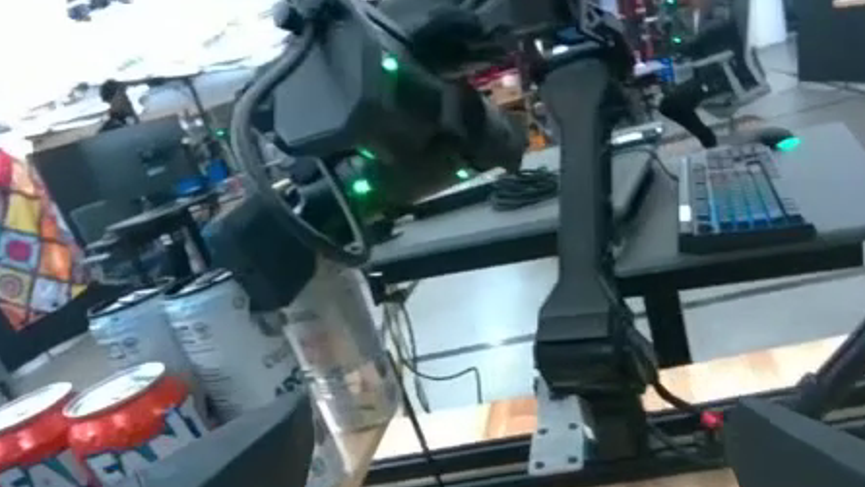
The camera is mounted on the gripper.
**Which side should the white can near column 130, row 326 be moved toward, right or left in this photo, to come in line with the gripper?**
Right

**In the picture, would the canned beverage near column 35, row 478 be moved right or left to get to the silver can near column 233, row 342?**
Right

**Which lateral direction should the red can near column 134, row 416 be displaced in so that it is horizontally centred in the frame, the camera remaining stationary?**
Right

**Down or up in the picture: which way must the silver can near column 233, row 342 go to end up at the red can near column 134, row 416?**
Down

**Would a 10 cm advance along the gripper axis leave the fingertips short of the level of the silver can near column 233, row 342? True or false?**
True

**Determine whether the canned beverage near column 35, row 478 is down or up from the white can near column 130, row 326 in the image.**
Down

